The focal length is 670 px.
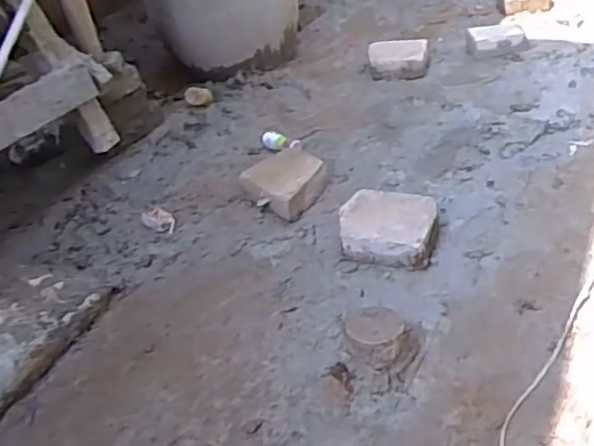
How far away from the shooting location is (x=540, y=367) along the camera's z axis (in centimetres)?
122.8

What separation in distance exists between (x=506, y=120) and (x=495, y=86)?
213 millimetres

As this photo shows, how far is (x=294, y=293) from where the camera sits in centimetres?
153.4

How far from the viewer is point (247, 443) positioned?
4.081 feet

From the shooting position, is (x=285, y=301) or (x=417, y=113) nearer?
(x=285, y=301)

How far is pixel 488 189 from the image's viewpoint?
1.69m

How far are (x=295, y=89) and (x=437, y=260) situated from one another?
3.273 ft

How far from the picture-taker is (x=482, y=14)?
2624mm

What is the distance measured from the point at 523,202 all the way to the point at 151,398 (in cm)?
96.7

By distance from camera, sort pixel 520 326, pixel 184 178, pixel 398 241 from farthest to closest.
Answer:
pixel 184 178 > pixel 398 241 > pixel 520 326

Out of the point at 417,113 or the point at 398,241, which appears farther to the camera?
the point at 417,113

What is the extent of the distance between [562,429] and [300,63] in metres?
1.73

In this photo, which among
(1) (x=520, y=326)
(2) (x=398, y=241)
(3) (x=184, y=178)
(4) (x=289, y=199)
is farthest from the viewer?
(3) (x=184, y=178)

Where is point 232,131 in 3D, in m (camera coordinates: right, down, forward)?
(-0.201, -0.291, 2.159)

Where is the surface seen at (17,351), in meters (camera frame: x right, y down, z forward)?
(-0.544, 0.251, 1.406)

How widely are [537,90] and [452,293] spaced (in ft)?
3.09

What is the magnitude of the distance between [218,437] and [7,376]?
1.510ft

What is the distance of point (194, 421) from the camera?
132.8cm

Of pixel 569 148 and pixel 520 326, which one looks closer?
pixel 520 326

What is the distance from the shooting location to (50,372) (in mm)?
1442

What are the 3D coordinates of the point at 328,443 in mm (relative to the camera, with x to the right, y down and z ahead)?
(60, 388, 1210)

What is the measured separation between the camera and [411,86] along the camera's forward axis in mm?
2197

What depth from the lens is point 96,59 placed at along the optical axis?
6.284 feet
